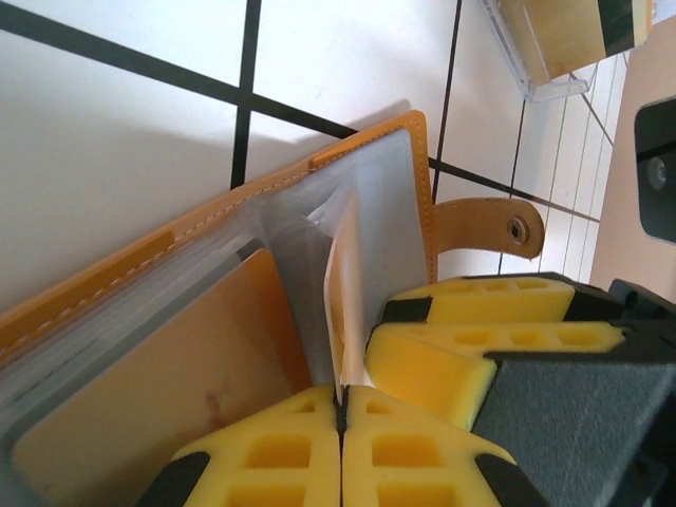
Need the farther of point column 56, row 73 and point column 576, row 457 from the camera.
point column 576, row 457
Which one's nearer, point column 446, row 353 or point column 401, row 64?
point column 446, row 353
Is point column 531, row 283 less than 2 inches from the camera? Return a boolean.
False
Can you tell how far point column 609, row 310 is from the camera? (in inches)
5.2
What distance separates point column 160, row 263 from the camera? (in inches)
3.3
What is the true 3D distance from point column 446, row 353 to point column 160, row 263? (in inches)
2.7
